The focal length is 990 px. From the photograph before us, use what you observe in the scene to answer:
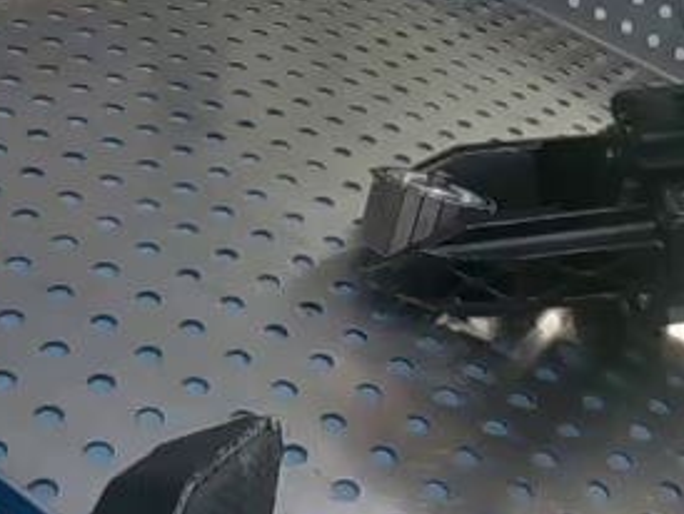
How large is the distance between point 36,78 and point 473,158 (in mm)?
144

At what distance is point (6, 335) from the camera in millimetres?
231

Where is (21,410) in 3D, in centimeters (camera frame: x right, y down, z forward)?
(-6.8, 3.3, 21.2)

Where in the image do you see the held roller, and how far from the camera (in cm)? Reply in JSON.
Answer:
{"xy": [420, 210], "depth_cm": 26.5}

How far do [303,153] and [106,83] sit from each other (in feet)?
0.226

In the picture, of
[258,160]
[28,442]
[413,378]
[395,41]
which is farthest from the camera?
[395,41]

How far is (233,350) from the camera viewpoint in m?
0.241

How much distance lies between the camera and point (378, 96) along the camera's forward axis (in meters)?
0.373

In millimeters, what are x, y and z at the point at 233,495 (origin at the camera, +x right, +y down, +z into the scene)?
(-10, 22, 88)

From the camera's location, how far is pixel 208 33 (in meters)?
0.381

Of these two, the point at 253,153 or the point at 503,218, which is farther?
the point at 253,153

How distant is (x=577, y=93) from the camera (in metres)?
0.417

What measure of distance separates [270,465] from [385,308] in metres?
0.170

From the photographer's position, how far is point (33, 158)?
11.47 inches

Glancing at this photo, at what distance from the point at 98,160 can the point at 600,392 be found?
160mm

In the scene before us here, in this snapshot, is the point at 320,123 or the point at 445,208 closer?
the point at 445,208

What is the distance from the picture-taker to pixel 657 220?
244mm

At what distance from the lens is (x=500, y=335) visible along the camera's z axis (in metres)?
0.268
